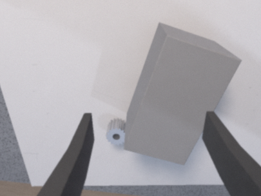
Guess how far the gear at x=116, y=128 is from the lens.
~10.6 inches
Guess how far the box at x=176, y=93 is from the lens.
~7.5 inches
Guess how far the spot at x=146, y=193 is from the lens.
~13.8 inches
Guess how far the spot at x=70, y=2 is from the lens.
~9.0 inches
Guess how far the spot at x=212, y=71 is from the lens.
~7.2 inches
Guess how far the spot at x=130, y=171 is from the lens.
~13.0 inches
